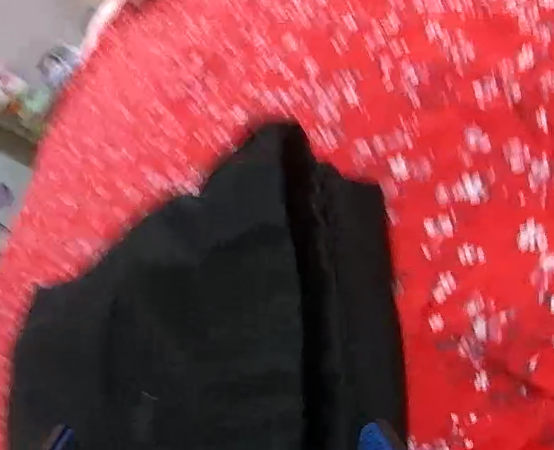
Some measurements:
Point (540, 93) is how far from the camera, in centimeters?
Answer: 14.0 centimeters.
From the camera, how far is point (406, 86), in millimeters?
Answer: 194 millimeters.
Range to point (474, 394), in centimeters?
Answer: 10.7 centimeters.
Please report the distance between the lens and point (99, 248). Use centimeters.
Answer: 36.3 centimeters.
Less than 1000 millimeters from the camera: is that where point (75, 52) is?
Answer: No.
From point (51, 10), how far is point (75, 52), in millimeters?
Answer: 279 millimeters.
